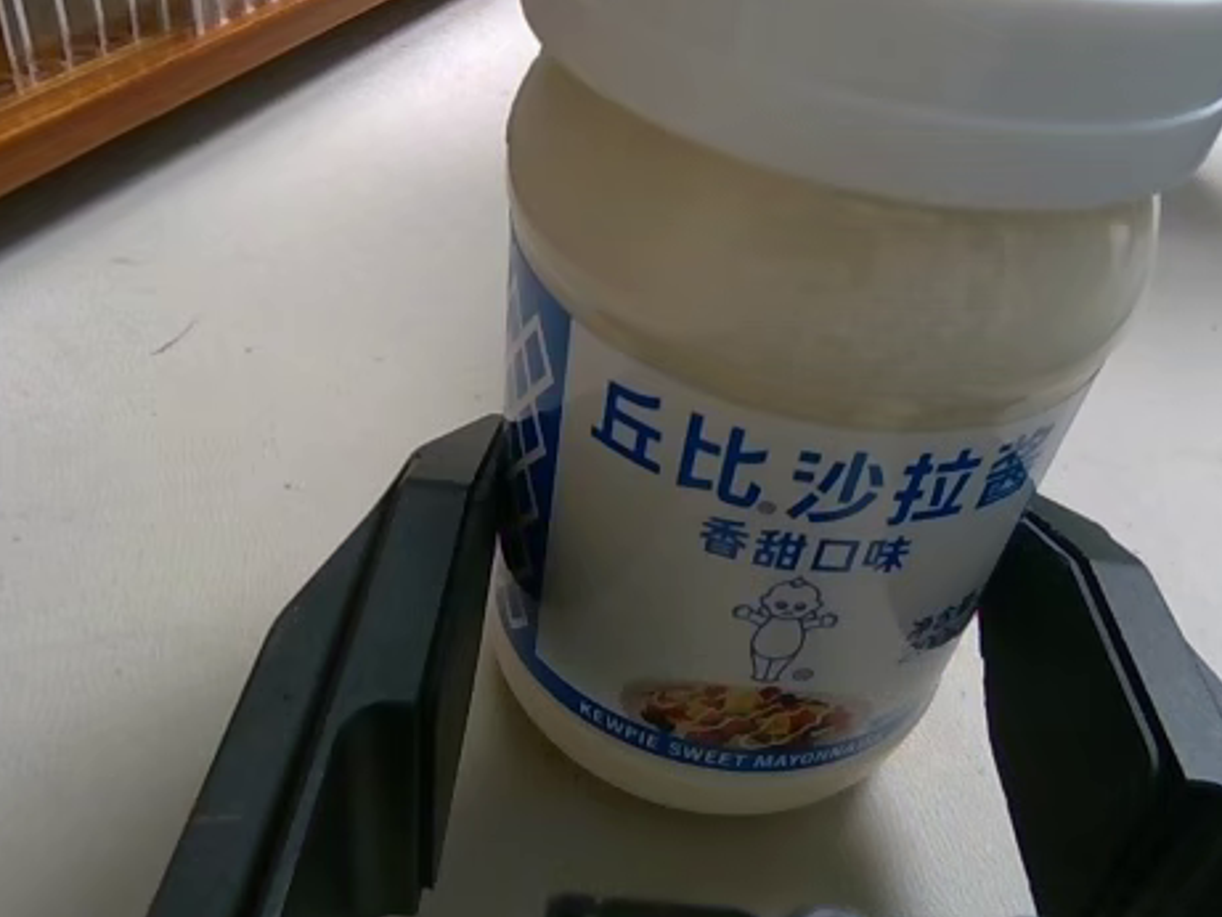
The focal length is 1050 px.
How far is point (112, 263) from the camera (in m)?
0.188
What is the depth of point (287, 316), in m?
0.184
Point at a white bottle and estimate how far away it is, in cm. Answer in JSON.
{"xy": [886, 62], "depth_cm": 5.9}
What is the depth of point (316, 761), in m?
0.066
